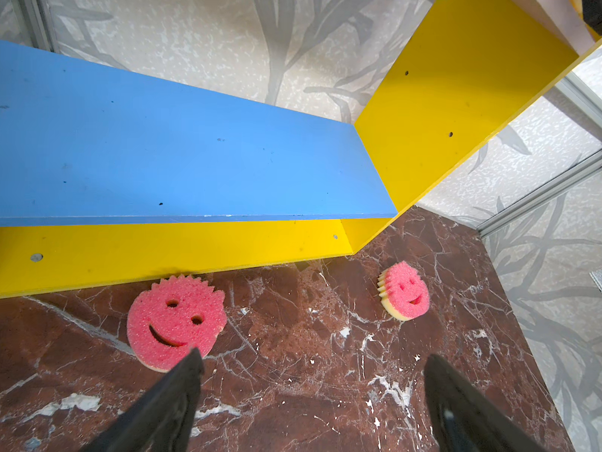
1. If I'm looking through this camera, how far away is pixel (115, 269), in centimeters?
32.5 cm
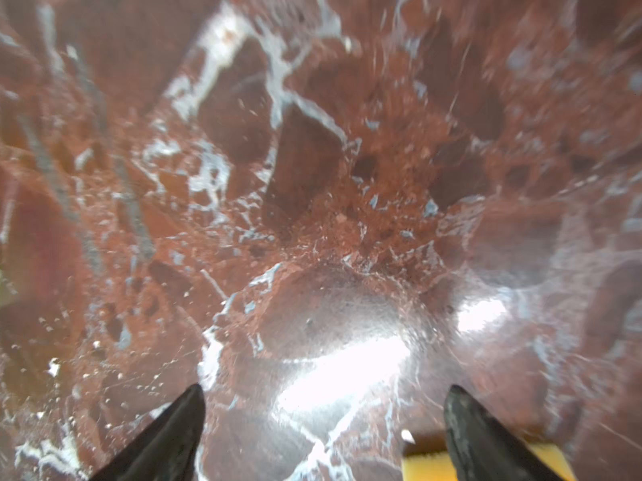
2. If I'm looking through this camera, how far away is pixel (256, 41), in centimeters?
11.7 cm
